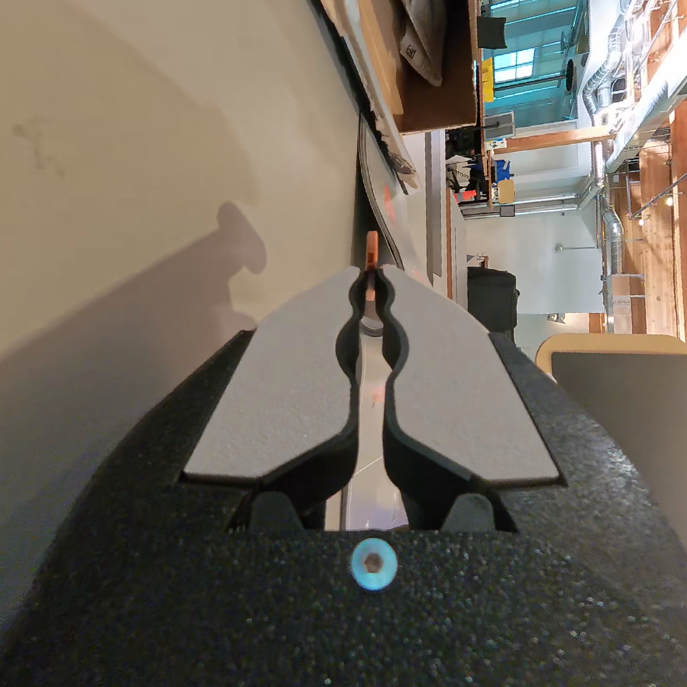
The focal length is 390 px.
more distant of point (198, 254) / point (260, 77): point (260, 77)
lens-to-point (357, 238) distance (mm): 264
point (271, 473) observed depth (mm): 68
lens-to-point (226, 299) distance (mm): 145
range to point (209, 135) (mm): 132
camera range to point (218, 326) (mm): 142
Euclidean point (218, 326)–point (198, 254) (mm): 26
